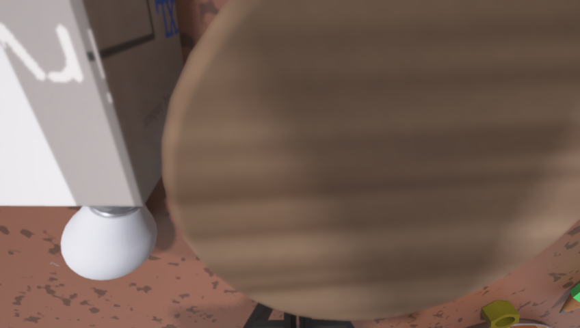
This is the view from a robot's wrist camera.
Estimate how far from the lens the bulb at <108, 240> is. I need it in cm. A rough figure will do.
7 centimeters from the camera.

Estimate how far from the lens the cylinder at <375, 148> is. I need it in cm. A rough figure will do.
2 centimeters from the camera.

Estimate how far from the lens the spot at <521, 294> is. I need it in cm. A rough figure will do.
13 centimeters from the camera.

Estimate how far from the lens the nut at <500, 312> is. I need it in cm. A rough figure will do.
12 centimeters from the camera.

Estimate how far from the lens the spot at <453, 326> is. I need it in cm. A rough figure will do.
14 centimeters from the camera.

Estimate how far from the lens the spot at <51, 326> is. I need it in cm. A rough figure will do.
12 centimeters from the camera.

